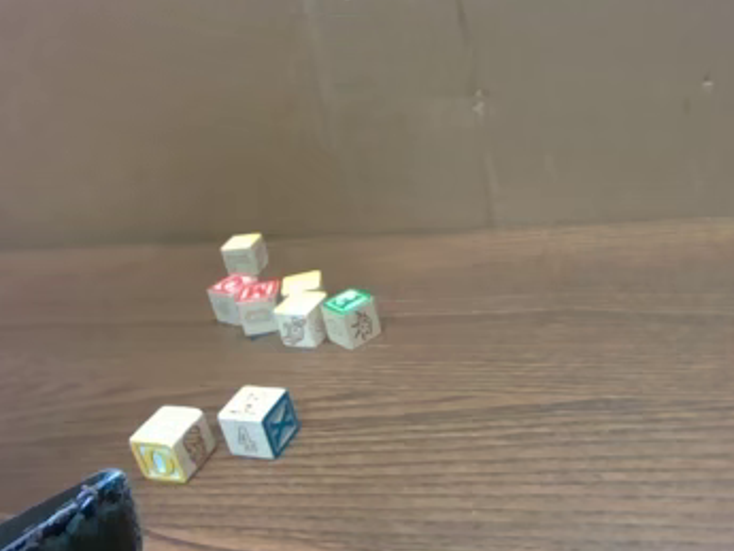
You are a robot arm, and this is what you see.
Prompt: Which direction, right or left, would the cube at (352,309) need to go to end up on the other side of the block at (171,441) as seen by the camera?
Response: left

Prompt: Which should a helper touch first if told to work through the objects from right to left in this photo, the block at (171,441) or the cube at (352,309)?
Response: the cube

Prompt: In a Cartesian frame with y pointing up over the image, would subtracting the y of the cube at (352,309) from the y of the block at (171,441) give a positive or negative number?
Response: negative

